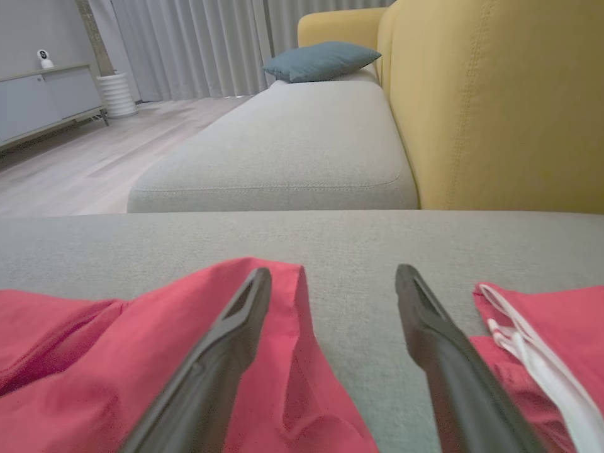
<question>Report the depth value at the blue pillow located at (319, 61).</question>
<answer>152.4 cm</answer>
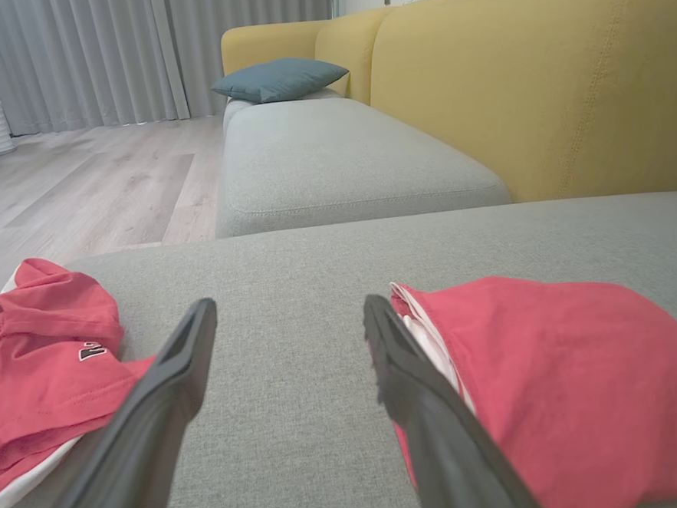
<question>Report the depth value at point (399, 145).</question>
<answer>88.7 cm</answer>
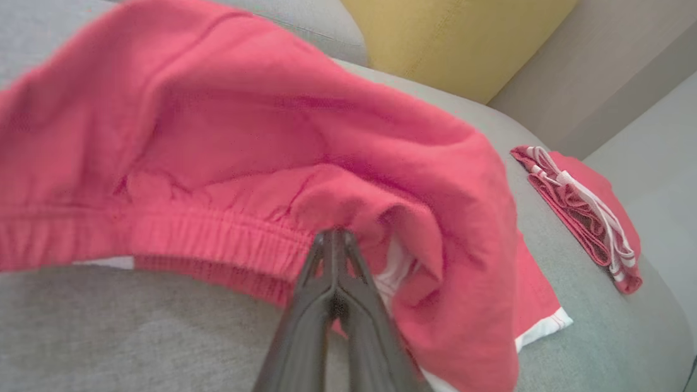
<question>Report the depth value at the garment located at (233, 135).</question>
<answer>10.5 cm</answer>
